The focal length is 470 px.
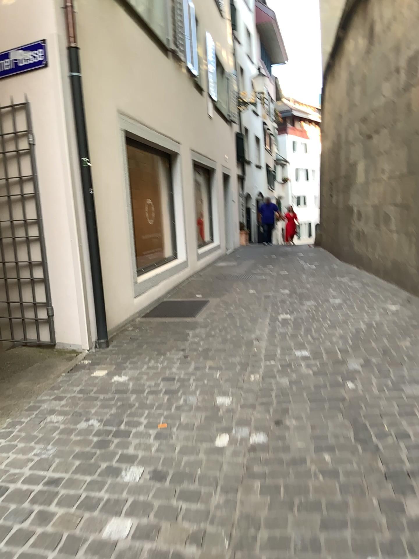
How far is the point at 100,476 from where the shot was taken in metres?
2.14

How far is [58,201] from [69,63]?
3.72ft

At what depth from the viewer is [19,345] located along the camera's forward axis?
4.43 meters

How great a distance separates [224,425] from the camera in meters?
2.60

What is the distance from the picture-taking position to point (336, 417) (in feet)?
8.49

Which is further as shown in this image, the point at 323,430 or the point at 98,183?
the point at 98,183

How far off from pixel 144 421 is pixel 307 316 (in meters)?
2.54

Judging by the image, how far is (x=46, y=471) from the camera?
219cm

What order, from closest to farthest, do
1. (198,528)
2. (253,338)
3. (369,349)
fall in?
(198,528) < (369,349) < (253,338)

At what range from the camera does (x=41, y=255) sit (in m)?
4.12

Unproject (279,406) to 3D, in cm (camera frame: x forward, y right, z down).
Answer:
(280, 43, 80)

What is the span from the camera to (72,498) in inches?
78.5

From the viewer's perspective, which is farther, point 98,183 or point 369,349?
point 98,183

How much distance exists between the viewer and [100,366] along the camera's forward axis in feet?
12.0

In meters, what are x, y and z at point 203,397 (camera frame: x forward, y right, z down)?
(2.99, -0.04, 0.80)

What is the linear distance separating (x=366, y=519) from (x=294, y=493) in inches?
12.2

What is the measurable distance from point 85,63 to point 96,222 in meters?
1.36

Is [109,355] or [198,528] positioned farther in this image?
[109,355]

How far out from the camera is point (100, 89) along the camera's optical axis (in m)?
4.53

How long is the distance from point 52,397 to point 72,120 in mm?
2223

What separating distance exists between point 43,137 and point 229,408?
2.69 meters

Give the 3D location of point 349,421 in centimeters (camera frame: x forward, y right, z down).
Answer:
(253, 76, 80)

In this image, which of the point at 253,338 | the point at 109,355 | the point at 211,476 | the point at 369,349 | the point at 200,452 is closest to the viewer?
the point at 211,476
